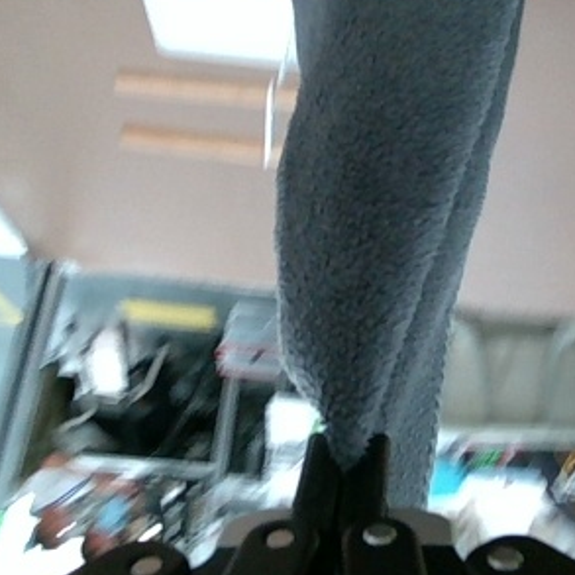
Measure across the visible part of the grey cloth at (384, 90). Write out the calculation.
Actual size ≈ 4.6 cm
Endpoints: (302, 73), (500, 115)
Size in pixels = √((500 − 302)² + (115 − 73)²) = 202 px
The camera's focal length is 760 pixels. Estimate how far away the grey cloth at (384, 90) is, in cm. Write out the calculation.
Depth = focal length × actual size ÷ size in pixels = 760 × 4.6 ÷ 202 = 17.3 cm
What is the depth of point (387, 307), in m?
0.151
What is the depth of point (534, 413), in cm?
166.0
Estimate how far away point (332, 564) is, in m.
0.127
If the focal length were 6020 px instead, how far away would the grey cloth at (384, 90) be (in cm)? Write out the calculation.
Depth = focal length × actual size ÷ size in pixels = 6020 × 4.6 ÷ 202 = 137.1 cm
